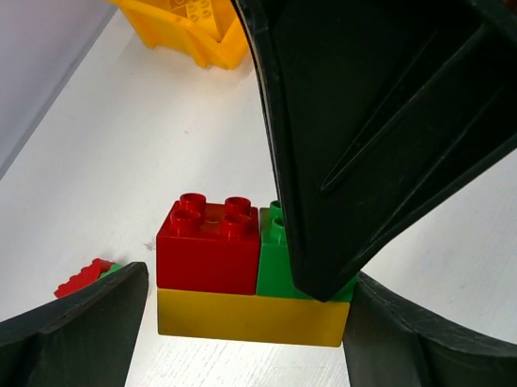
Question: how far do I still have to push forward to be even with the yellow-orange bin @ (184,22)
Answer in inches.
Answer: Roughly 13.1 in.

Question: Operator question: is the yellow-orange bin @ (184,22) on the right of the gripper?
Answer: no

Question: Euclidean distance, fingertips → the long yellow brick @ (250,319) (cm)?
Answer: Approximately 3.1 cm.

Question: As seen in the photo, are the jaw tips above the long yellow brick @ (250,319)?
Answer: Yes.

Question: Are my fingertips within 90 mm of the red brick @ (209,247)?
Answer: yes

